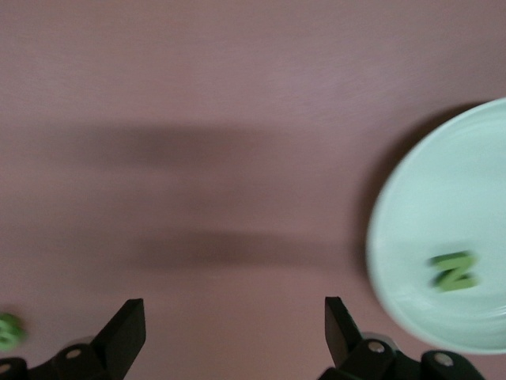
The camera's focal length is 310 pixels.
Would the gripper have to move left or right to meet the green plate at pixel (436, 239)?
right

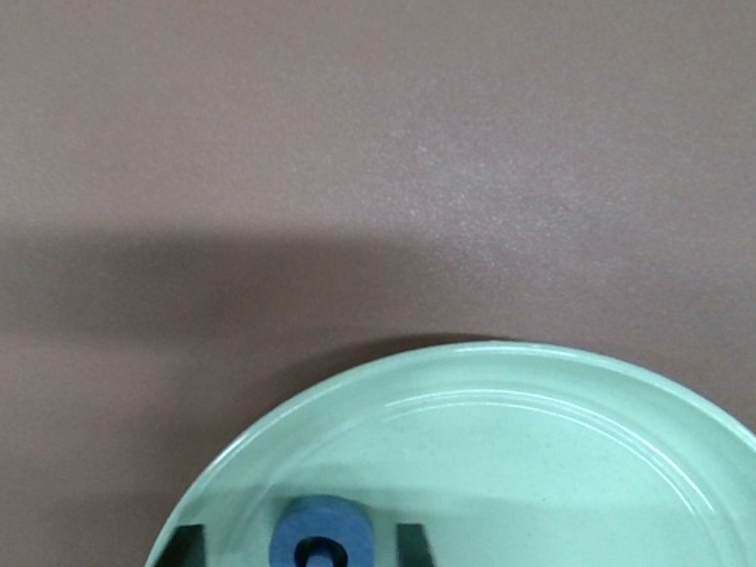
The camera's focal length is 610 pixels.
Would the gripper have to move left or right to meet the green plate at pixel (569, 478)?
right

